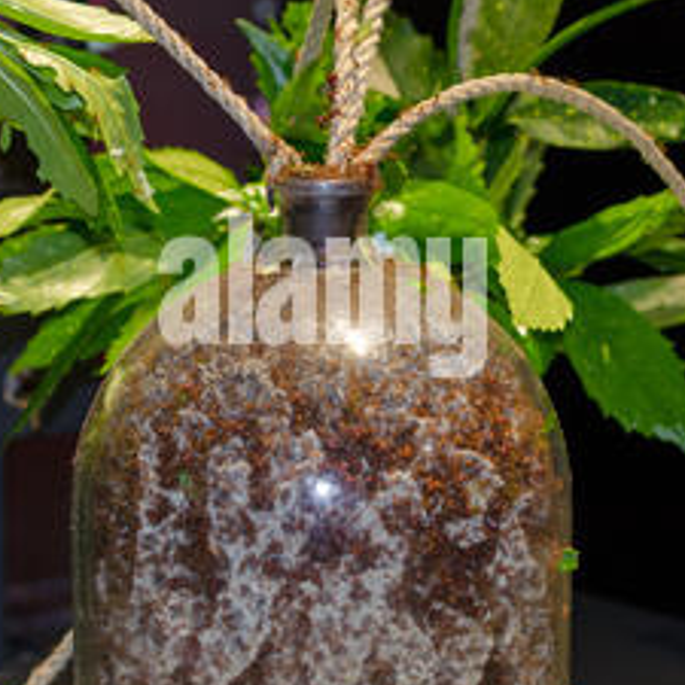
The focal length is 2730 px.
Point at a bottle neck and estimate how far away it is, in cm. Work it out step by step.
Pixel: (324, 211)
Edges: (281, 211), (369, 205)
Apparent size = √((369 - 281)² + (211 - 205)²) = 88 px
Real size ≈ 4.0 cm
Depth = focal length · real size / apparent size = 2730 · 4.0 / 88 = 124.1 cm
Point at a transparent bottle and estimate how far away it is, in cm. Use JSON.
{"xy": [324, 516], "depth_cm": 118.8}
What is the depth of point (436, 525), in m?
1.21
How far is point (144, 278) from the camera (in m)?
1.62
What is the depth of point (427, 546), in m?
1.20
